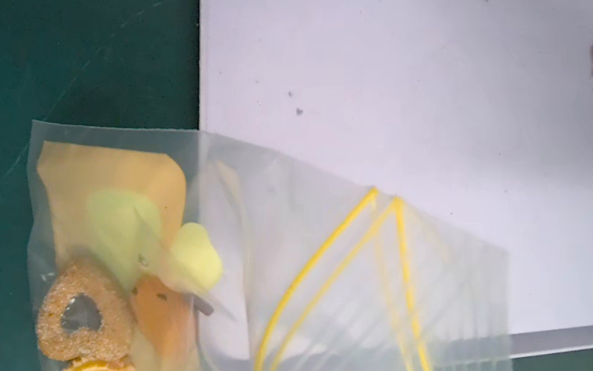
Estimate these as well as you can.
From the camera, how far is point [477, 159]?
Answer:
About 290 mm
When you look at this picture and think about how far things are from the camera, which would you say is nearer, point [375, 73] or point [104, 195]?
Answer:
Point [104, 195]
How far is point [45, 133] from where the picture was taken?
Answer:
About 201 mm
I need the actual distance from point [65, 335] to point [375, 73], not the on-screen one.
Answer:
About 220 mm
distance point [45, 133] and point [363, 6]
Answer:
About 189 mm
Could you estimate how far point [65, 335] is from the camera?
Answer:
About 187 mm
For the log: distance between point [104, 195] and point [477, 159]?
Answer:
About 236 mm
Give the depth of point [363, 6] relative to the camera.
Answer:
About 257 mm
